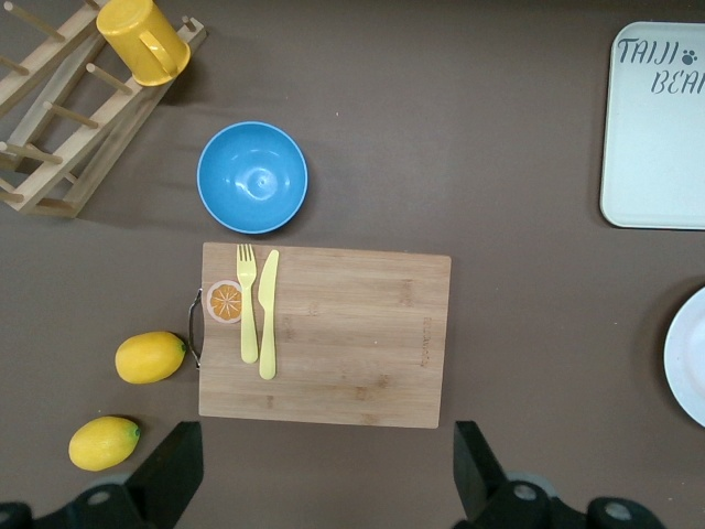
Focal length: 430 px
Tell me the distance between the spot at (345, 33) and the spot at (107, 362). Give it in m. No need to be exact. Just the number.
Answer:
0.55
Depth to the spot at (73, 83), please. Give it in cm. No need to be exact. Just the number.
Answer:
55
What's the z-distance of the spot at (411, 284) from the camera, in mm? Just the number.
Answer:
569
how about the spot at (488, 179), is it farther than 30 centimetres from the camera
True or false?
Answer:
True.
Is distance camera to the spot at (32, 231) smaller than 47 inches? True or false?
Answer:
True.
